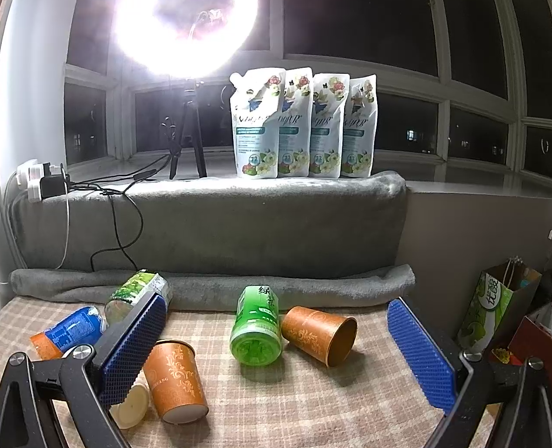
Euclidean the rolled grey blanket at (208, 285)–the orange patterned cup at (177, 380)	20.0 centimetres
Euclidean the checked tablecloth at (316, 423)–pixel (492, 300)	52.1 centimetres
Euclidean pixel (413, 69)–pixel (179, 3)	115.1 centimetres
